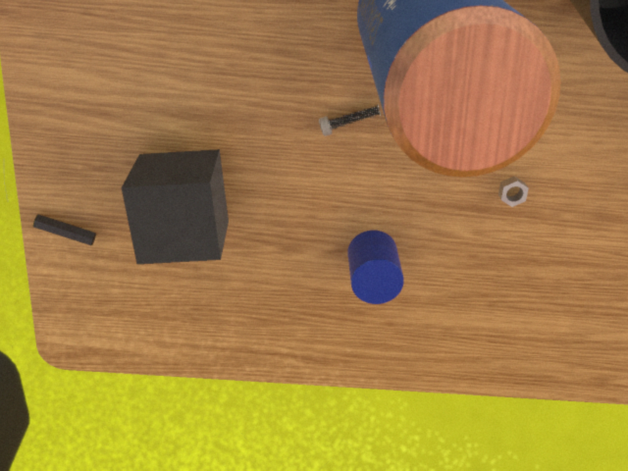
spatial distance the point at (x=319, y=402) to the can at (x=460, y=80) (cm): 28.0
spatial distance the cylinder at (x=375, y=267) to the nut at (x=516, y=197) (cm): 8.4
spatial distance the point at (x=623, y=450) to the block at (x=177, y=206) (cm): 33.5
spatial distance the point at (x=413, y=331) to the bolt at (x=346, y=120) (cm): 13.9
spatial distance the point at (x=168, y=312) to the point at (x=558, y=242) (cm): 22.2
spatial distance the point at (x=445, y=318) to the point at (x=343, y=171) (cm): 11.1
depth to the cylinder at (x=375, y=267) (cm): 35.8
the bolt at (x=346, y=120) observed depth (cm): 34.7
